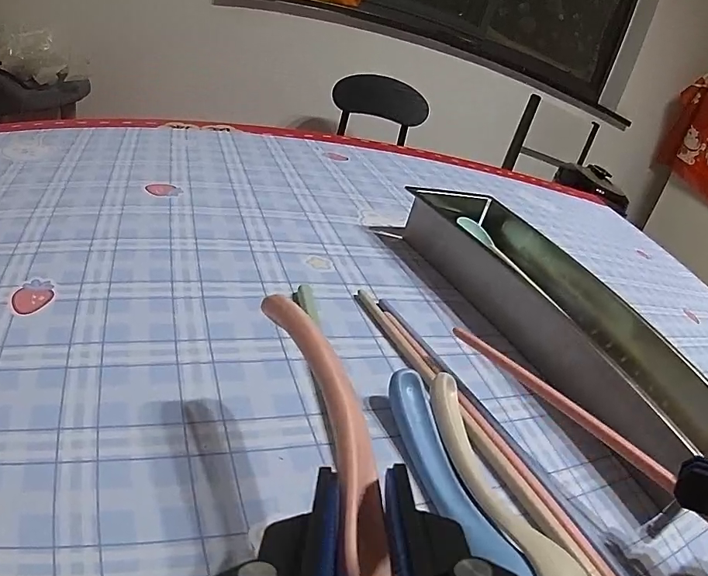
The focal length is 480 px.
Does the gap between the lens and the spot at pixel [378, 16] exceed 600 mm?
yes

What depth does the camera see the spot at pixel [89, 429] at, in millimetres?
156 mm

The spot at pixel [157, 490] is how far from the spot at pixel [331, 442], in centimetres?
7.2 cm

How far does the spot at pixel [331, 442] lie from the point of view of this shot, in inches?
7.2 in

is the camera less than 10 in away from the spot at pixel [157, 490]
yes

